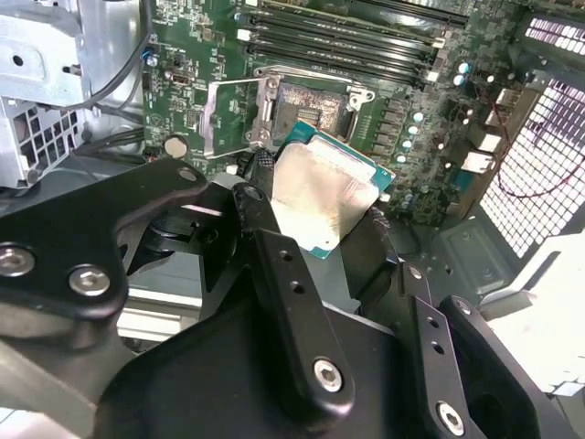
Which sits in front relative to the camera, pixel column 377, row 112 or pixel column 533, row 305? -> Pixel column 533, row 305.
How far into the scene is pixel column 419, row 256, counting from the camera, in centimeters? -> ~33.7 cm.
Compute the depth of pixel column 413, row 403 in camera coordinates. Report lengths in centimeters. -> ~6.9 cm.
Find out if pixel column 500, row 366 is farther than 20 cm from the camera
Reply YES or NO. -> NO.
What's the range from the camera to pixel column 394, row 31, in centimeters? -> ~27.5 cm.
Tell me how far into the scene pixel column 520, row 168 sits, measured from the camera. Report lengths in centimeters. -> ~27.6 cm.
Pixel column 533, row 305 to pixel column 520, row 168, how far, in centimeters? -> ~10.4 cm.
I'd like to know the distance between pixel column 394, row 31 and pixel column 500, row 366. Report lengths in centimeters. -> ~25.9 cm.
